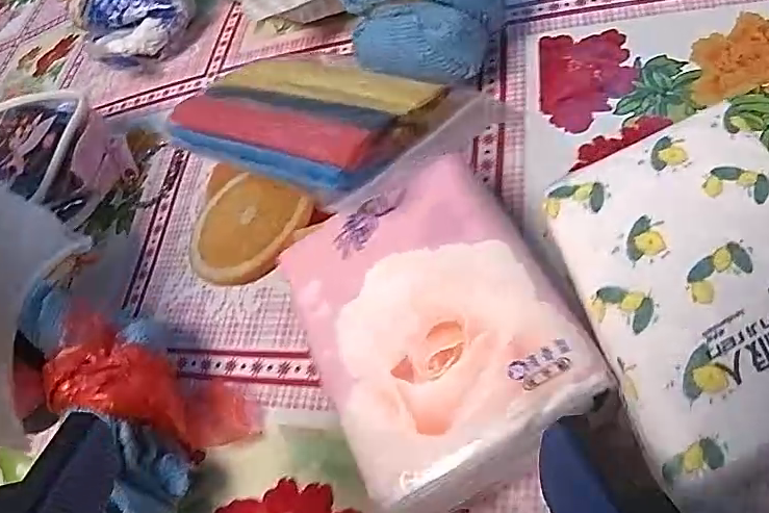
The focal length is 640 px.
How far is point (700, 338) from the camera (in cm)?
10.3
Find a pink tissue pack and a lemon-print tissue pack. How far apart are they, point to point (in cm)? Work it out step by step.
Pink tissue pack: pixel (449, 350), depth ≈ 12.9 cm
Lemon-print tissue pack: pixel (737, 331), depth ≈ 9.9 cm
Gap in the image plane ≈ 5.0 cm
Depth gap = 12.9 − 9.9 = 3.0 cm
Total distance = √(gap in the image plane² + depth gap²) = √(5.0² + 3.0²) = 5.8 cm
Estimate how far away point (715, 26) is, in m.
0.16
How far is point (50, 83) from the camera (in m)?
0.36
